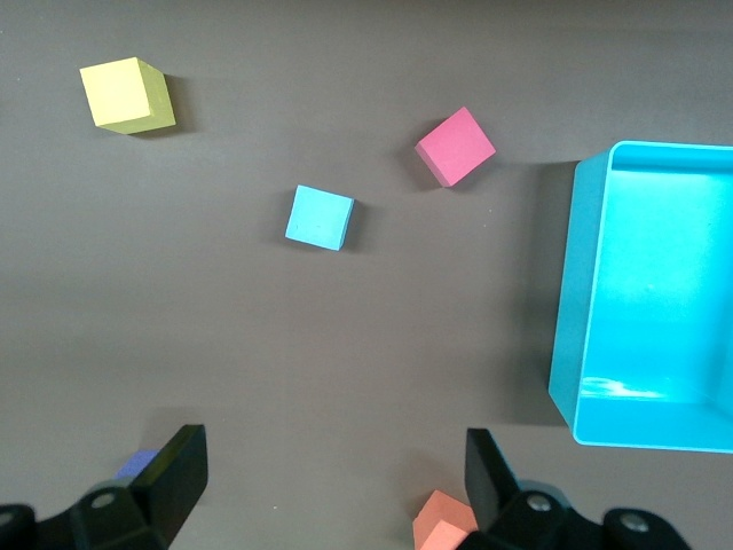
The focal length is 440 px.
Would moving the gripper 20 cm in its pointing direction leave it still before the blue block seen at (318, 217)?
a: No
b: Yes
b: Yes
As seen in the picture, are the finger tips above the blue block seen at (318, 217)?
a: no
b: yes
a: no
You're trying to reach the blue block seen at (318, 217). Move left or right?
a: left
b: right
a: left
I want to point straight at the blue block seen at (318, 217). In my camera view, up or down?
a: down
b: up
b: up
